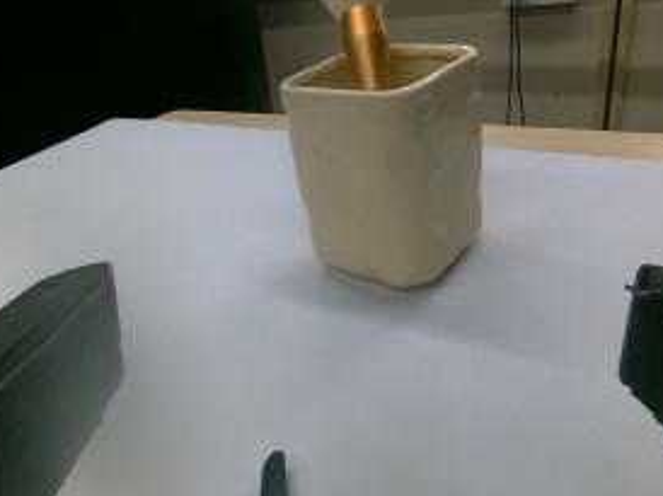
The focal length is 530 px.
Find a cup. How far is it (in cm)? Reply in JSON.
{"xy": [388, 175], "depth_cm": 24.0}
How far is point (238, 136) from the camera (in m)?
0.555
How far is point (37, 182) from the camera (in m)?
0.539
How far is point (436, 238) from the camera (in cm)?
26.4
